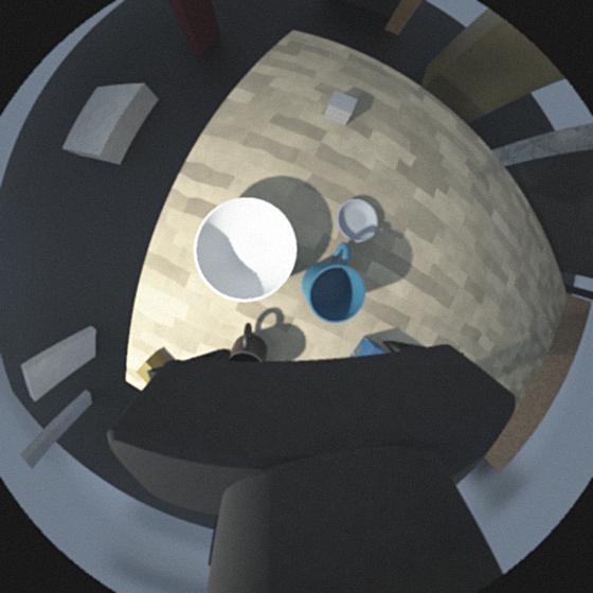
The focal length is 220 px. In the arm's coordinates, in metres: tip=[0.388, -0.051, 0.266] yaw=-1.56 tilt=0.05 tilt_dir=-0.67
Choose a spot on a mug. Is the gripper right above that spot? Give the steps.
Mug: pixel (334, 288)
Spot straight below the gripper: (290, 283)
Error right in the picture ≈ 0.080 m
Error up in the picture ≈ -0.012 m
Picture right, in the arm's axes = (cos(yaw), sin(yaw)) = (cos(-1.56), sin(-1.56)) = (0.011, -1.000)
Picture up, in the arm's axes = (-sin(yaw), cos(yaw)) = (1.000, 0.011)
Move = error right · picture right + error up · picture up = 0.080 · (0.011, -1.000) + (-0.012) · (1.000, 0.011) = (-0.011, -0.080) m
New position = tip + move = (0.388, -0.051) + (-0.011, -0.080) = (0.377, -0.131) m
Distance to move = √((-0.011)² + (-0.080)²) = 0.081 m
Lined up (within 0.02 m)? 0.081 ≥ 0.02, so no
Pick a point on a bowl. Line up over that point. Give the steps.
Bowl: pixel (245, 249)
Spot straight below the gripper: (290, 283)
Error right in the picture ≈ -0.078 m
Error up in the picture ≈ 0.066 m
Picture right, in the arm's axes = (cos(yaw), sin(yaw)) = (cos(-1.56), sin(-1.56)) = (0.011, -1.000)
Picture up, in the arm's axes = (-sin(yaw), cos(yaw)) = (1.000, 0.011)
Move = error right · picture right + error up · picture up = -0.078 · (0.011, -1.000) + 0.066 · (1.000, 0.011) = (0.065, 0.079) m
New position = tip + move = (0.388, -0.051) + (0.065, 0.079) = (0.453, 0.028) m
Distance to move = √(0.065² + 0.079²) = 0.102 m
Lined up already (within 0.02 m)? 0.102 ≥ 0.02, so no
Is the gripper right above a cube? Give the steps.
Cube: pixel (340, 107)
Spot straight below the gripper: (290, 283)
Error right in the picture ≈ 0.098 m
Error up in the picture ≈ 0.334 m
Picture right, in the arm's axes = (cos(yaw), sin(yaw)) = (cos(-1.56), sin(-1.56)) = (0.011, -1.000)
Picture up, in the arm's axes = (-sin(yaw), cos(yaw)) = (1.000, 0.011)
Move = error right · picture right + error up · picture up = 0.098 · (0.011, -1.000) + 0.334 · (1.000, 0.011) = (0.335, -0.094) m
New position = tip + move = (0.388, -0.051) + (0.335, -0.094) = (0.723, -0.145) m
Distance to move = √(0.335² + (-0.094)²) = 0.348 m
Lined up (within 0.02 m)? 0.348 ≥ 0.02, so no
